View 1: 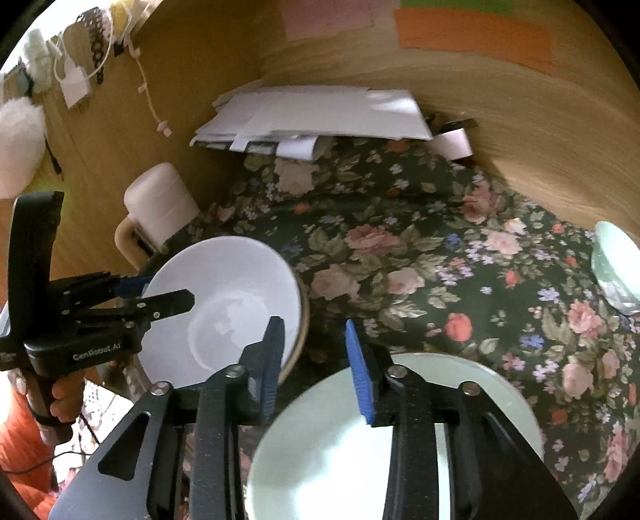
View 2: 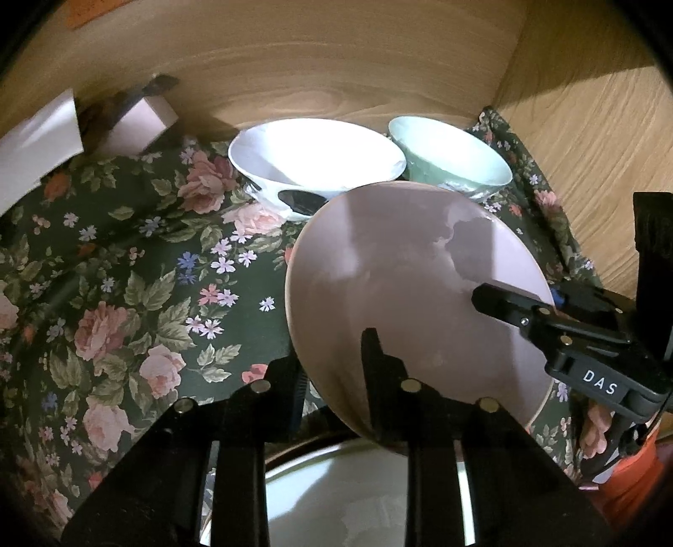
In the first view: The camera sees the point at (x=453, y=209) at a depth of 26.6 centimeters.
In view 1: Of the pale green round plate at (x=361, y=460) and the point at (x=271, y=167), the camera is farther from the point at (x=271, y=167).
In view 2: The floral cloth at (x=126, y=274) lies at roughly 15.4 centimeters from the camera.
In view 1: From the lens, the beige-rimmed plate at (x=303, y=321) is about 15.7 centimeters away.
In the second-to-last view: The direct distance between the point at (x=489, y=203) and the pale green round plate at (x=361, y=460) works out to 30.1 centimeters.
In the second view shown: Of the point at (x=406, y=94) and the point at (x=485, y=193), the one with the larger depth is the point at (x=406, y=94).
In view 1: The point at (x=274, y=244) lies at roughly 30.0 centimeters from the camera.
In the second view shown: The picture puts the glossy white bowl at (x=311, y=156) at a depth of 23.8 centimeters.
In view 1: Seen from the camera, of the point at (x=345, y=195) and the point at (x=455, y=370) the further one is the point at (x=345, y=195).
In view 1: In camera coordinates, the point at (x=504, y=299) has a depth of 18.4 centimeters.
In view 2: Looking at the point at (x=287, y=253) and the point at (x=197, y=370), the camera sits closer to the point at (x=197, y=370).
